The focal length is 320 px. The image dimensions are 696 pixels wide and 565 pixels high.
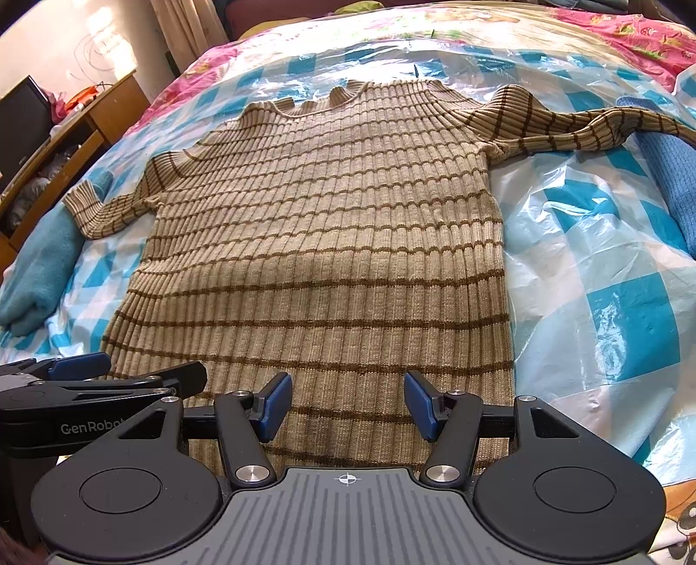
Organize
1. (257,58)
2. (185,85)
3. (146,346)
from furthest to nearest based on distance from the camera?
(185,85)
(257,58)
(146,346)

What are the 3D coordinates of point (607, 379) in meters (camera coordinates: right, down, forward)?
(0.141, 0.043, 0.132)

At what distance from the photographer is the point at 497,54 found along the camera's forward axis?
418 millimetres

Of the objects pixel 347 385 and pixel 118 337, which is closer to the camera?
pixel 347 385

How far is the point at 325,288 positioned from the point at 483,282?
0.103 metres

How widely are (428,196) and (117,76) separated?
2.383 metres

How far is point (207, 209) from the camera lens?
1.047 feet

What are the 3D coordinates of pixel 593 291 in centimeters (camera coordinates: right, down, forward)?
(14.8, -0.5, 15.5)

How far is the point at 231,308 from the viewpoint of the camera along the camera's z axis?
9.10 inches

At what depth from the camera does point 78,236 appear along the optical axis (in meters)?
0.413

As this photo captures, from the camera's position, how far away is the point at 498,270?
0.612 ft

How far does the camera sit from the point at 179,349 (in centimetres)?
23.5

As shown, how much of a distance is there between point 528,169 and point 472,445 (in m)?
0.267

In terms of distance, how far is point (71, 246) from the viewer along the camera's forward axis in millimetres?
399

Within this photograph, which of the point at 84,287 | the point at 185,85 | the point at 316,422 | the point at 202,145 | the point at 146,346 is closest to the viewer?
the point at 316,422

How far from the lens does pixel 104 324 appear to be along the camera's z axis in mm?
265

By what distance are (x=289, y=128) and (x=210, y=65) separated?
800 mm

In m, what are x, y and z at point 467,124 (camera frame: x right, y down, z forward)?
(0.120, -0.178, 0.277)

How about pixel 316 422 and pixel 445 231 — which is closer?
pixel 316 422

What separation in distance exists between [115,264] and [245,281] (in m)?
0.247

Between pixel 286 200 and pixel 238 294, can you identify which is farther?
pixel 286 200

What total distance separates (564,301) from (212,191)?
1.185 ft

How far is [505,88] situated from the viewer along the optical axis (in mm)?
254
